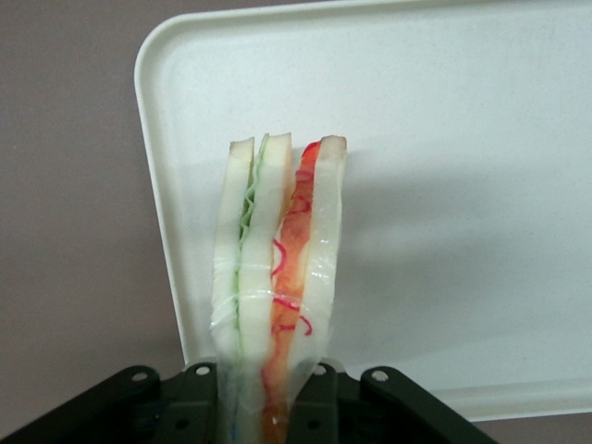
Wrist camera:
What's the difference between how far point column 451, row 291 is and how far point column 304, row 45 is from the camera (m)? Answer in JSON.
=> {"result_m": 0.036}
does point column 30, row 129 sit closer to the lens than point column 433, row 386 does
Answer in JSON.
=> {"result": true}
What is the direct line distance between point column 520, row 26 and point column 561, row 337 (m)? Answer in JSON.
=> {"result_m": 0.199}
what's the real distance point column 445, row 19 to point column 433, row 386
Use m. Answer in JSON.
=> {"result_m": 0.232}
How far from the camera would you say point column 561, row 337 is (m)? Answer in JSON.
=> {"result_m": 0.243}
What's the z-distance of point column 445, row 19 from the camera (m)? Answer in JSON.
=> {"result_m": 0.195}
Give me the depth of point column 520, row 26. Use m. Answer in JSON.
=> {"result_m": 0.196}
